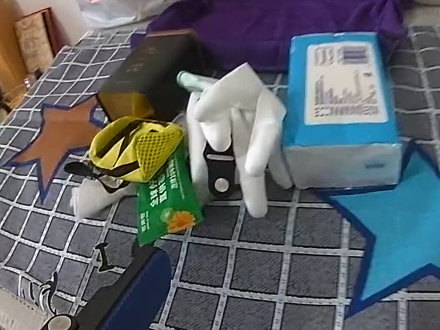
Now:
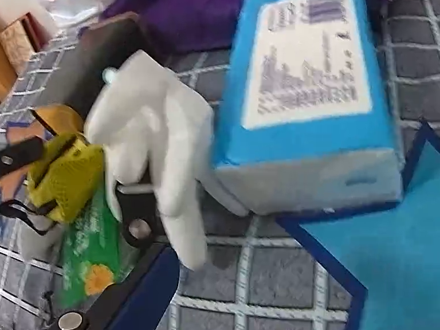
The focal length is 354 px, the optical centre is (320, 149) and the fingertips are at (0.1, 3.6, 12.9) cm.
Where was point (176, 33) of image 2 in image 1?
[220, 53]
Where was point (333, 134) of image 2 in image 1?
[364, 132]
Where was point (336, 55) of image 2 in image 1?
[364, 86]
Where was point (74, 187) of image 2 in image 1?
[159, 154]
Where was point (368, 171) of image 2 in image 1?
[382, 158]
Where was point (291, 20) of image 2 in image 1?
[331, 59]
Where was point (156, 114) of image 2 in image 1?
[239, 109]
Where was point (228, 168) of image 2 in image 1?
[295, 147]
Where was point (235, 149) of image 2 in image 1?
[300, 136]
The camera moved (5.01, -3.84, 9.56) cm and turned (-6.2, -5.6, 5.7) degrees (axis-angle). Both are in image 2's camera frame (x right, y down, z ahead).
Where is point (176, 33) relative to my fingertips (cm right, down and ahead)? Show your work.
Same point in image 1: (220, 53)
Lens distortion: too large to triangulate
Depth ≈ 30.6 cm
Right of the camera ≈ -13.8 cm
Down from the camera ≈ -11.1 cm
Offset = (right, down, depth) − fingertips = (-13.8, -11.1, 30.6) − (0.1, 3.6, 12.9) = (-13.9, -14.7, 17.7) cm
Is that point where the fingertips would close? no
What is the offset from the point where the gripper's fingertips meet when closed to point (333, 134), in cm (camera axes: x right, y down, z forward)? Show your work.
Same point in image 1: (364, 132)
Lens distortion: small
Corrected for the turn = (364, 132) rotated by (6.2, 5.6, -5.7) degrees = (396, 86)
Shift in x = 396 − 333 = 63 px
Pixels from centre = 396 − 320 = 76 px
Depth = (focal length × move right − pixels from centre × move ahead) ÷ shift = (354 × 5.01 − 76 × 9.56) ÷ 63 = (1773.54 − 726.56) ÷ 63 = 1046.98 ÷ 63 = 16.6 cm
Right of the camera = (x − centre x) × depth ÷ focal length = (333 − 320) × 16.6 ÷ 354 = 0.6 cm
Down from the camera = (y − centre y) × depth ÷ focal length = (134 − 149) × 16.6 ÷ 354 = -0.7 cm
Offset = (right, down, depth) − fingertips = (0.6, -0.7, 16.6) − (0.1, 3.6, 12.9) = (0.5, -4.3, 3.7) cm
Is that point where the fingertips would close? no
